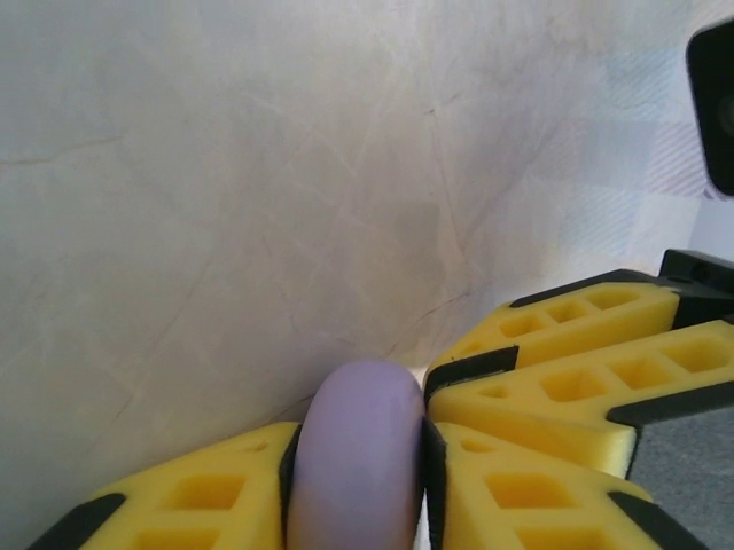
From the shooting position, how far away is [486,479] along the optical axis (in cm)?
6.6

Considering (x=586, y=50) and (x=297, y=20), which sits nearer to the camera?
(x=297, y=20)

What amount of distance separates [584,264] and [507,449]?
175 millimetres

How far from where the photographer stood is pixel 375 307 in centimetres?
10.7

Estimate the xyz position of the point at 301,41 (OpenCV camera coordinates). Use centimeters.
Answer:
(-1.0, -3.9, 7.4)

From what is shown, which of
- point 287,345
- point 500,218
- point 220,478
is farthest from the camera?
point 500,218

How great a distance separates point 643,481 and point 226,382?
72mm

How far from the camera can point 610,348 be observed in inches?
3.61

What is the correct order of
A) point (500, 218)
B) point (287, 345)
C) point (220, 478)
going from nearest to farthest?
point (220, 478) → point (287, 345) → point (500, 218)

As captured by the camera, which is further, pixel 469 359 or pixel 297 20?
pixel 469 359

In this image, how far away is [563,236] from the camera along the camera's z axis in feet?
0.622

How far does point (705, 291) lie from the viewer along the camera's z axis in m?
0.109

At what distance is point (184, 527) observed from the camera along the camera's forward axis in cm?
5.5

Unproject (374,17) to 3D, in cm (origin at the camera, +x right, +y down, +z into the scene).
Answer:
(0.3, -4.9, 8.4)

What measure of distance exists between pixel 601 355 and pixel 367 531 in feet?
0.188

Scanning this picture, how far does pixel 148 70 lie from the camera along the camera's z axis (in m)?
0.058

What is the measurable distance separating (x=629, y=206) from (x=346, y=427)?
0.252 metres

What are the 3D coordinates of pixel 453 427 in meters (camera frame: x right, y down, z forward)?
(0.017, 0.028, 0.082)

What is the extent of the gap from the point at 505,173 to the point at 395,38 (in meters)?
0.063

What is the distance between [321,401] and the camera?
0.082 metres

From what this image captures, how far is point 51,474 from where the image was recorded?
0.062 meters

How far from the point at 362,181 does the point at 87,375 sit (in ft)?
0.195

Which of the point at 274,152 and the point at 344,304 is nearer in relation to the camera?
the point at 274,152
